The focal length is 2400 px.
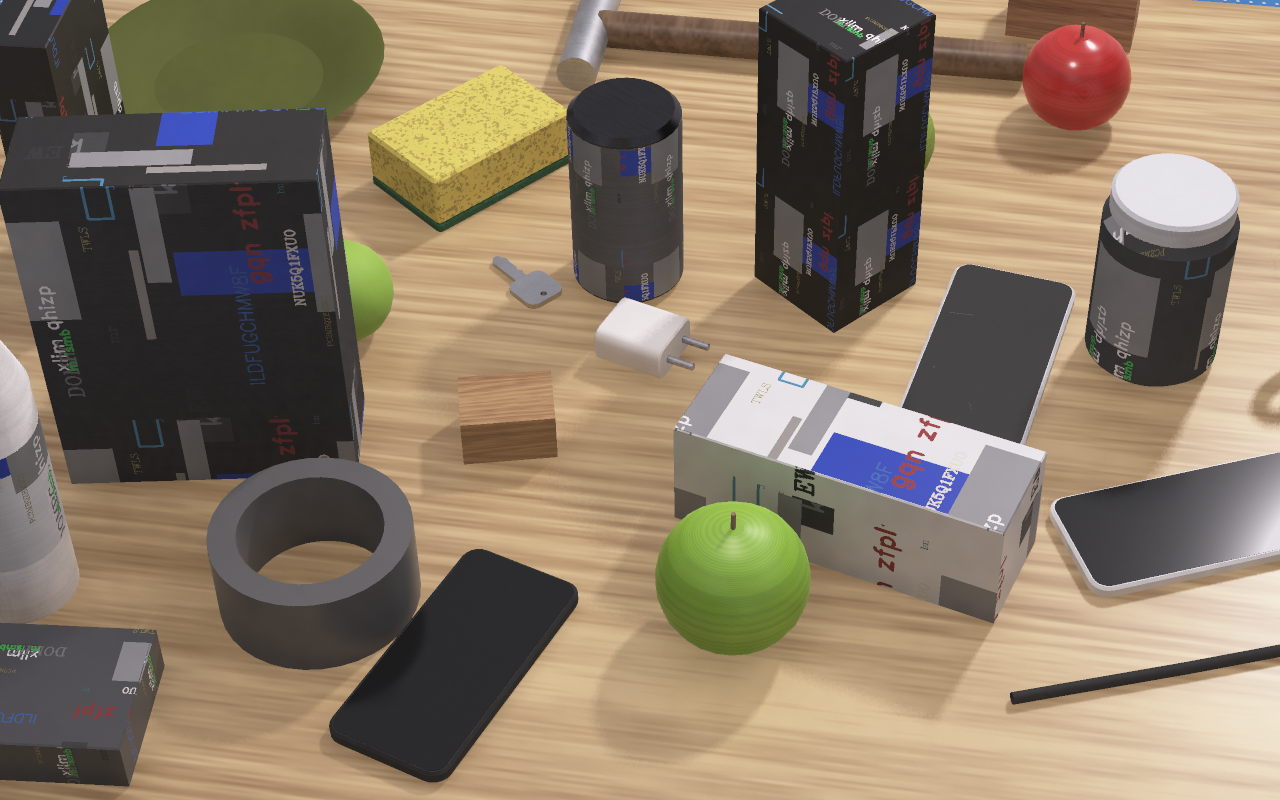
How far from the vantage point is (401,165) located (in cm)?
147.0

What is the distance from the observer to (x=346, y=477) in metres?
1.251

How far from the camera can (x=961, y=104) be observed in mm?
1563

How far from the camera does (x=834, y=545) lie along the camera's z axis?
4.094ft

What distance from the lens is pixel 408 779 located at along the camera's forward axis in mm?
1166

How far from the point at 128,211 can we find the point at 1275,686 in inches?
24.37

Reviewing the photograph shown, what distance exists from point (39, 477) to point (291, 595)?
0.140 m

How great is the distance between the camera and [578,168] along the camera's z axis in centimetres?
136.6

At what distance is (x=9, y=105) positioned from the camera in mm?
1327

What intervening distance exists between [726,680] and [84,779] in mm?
319

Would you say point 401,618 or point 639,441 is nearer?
point 401,618

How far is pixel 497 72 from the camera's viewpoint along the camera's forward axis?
1529mm

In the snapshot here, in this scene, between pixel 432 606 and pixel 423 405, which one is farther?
pixel 423 405

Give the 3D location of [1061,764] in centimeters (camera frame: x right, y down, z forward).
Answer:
(20.5, 17.7, 116.5)

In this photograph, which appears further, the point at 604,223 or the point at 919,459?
the point at 604,223

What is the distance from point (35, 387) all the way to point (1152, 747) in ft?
2.157

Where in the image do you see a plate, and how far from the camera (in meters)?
[245, 55], 1.613 meters

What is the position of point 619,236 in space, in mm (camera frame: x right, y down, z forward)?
(-12, -94, 1383)
